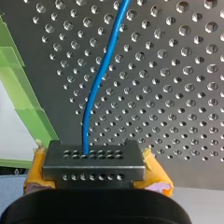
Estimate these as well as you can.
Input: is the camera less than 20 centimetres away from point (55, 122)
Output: No.
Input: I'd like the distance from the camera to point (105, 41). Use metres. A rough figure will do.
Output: 0.26 metres.
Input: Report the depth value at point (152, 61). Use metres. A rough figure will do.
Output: 0.27 metres.
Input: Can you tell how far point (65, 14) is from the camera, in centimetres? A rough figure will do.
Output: 25 centimetres.
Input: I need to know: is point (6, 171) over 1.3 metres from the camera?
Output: No.
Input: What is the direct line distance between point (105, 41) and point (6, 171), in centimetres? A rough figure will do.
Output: 40 centimetres.
